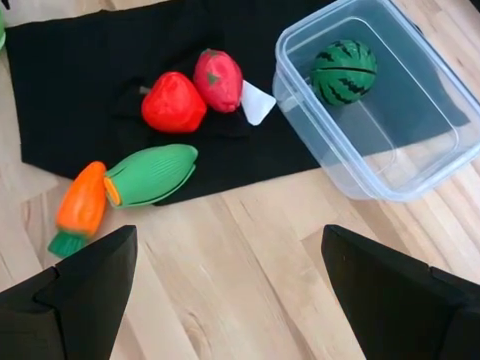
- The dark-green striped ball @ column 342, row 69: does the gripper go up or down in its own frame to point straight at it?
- up
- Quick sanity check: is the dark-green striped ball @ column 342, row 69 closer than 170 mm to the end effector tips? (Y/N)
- N
